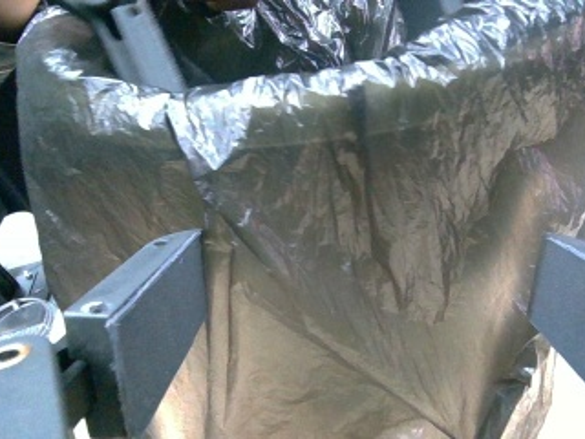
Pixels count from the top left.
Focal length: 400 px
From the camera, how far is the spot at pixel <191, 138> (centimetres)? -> About 8.5cm.
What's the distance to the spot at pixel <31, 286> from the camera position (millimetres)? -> About 1382mm.
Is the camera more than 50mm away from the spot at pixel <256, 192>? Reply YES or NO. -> YES.
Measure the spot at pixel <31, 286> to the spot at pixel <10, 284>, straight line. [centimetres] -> About 6.0cm.
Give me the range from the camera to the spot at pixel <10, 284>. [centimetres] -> About 136.7cm.
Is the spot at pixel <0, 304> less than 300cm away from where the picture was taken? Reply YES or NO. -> YES.
